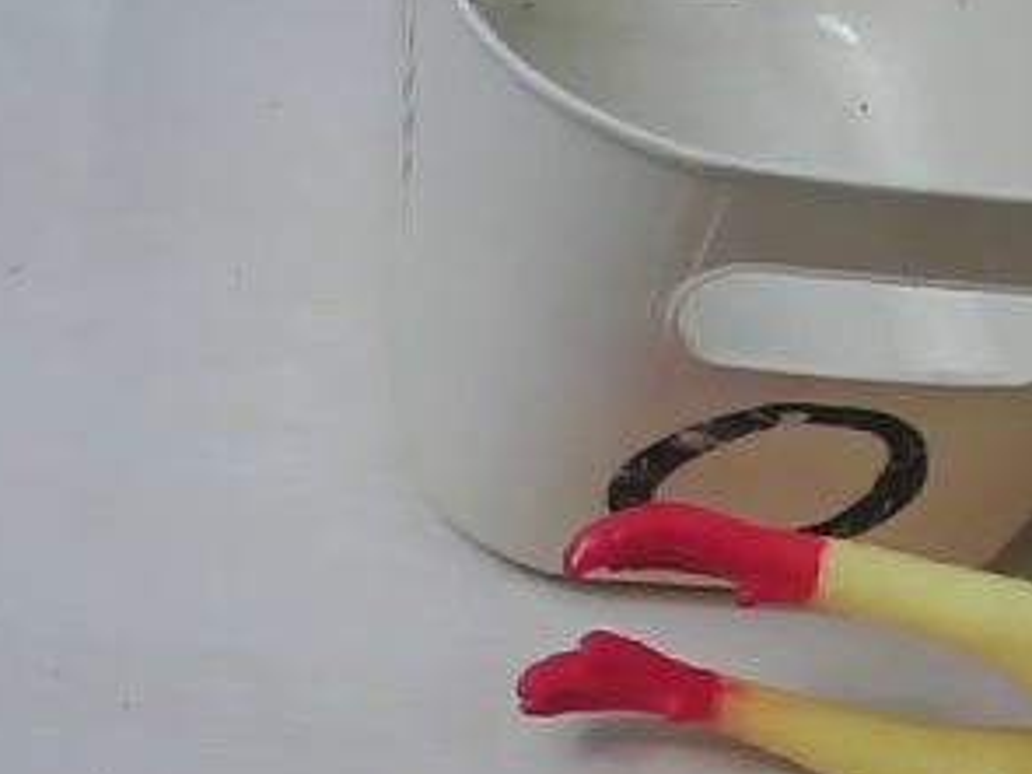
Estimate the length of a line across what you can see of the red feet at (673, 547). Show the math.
True span ≈ 4.5 cm
Edges: (583, 532), (821, 572)
Span in pixels = sqrt((821 - 583)^2 + (572 - 532)^2) = 241 px
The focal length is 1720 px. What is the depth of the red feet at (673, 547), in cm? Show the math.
Depth = focal length * true span / span in pixels = 1720 * 4.5 / 241 = 32.1 cm
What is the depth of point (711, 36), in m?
0.52
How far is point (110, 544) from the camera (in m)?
0.39
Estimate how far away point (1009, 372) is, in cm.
34.0
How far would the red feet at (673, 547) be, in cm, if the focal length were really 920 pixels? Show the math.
Depth = focal length * true span / span in pixels = 920 * 4.5 / 241 = 17.2 cm
